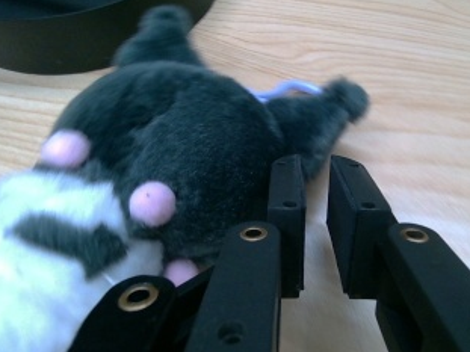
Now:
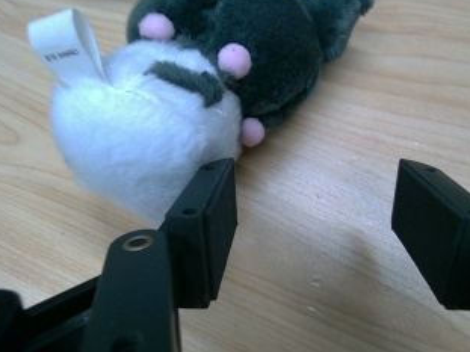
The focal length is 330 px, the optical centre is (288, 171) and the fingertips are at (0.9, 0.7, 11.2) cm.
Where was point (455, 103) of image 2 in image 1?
[423, 185]
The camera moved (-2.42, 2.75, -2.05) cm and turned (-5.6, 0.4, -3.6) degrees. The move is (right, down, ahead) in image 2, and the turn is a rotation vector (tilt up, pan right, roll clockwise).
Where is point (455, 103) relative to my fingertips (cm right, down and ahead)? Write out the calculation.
Match in image 1: (423, 185)
Lens distortion: small
Corrected for the turn = (423, 185) rotated by (5.6, -0.4, 3.6) degrees = (420, 161)
Shift in y = 161 − 103 = 58 px
Pixels from centre = 161 − 171 = -10 px
Depth = (focal length × move down − pixels from centre × move ahead) ÷ shift = (330 × 2.75 − (-10) × (-2.05)) ÷ 58 = (907.5 − 20.5) ÷ 58 = 887 ÷ 58 = 15.3 cm
Right of the camera = (x − centre x) × depth ÷ focal length = (455 − 288) × 15.3 ÷ 330 = 7.7 cm
Down from the camera = (y − centre y) × depth ÷ focal length = (103 − 171) × 15.3 ÷ 330 = -3.2 cm
From the fingertips = (right, down, depth) − fingertips = (7.7, -3.2, 15.3) − (0.9, 0.7, 11.2) = (6.8, -3.9, 4.1) cm
Between the fingers? no
